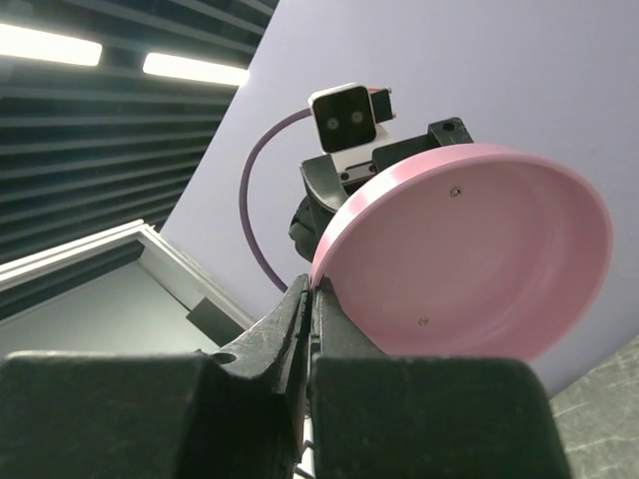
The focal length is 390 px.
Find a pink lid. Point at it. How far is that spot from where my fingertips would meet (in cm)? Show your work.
Where the fingertips would meet: pixel (312, 286), depth ~ 14.9 cm
Pink lid: pixel (471, 249), depth ~ 16.1 cm
Ahead = object depth - fingertip depth = 16.1 - 14.9 = 1.2 cm
Right of the fingertips ~ 6.5 cm
Down from the fingertips ~ -1.3 cm
Distance = sqrt(ahead**2 + right**2 + down**2) = sqrt(1.2**2 + 6.5**2 + (-1.3)**2) = 6.7 cm
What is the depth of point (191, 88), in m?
3.422
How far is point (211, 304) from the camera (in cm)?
102.3
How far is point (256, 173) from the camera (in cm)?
83.9
